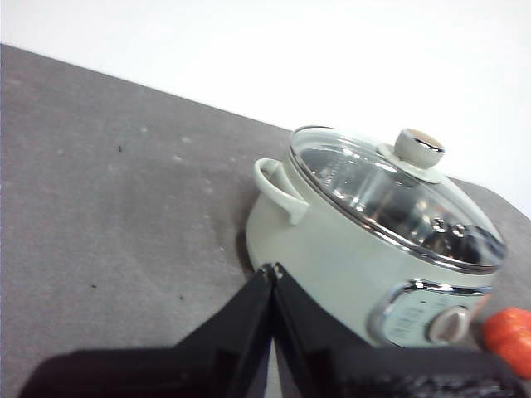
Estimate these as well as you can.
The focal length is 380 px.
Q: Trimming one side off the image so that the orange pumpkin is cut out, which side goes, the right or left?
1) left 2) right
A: 2)
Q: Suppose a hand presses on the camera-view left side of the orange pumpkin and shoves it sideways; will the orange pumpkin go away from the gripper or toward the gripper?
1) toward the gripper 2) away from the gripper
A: 2)
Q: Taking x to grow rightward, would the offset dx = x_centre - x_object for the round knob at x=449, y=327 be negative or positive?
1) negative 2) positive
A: 1)
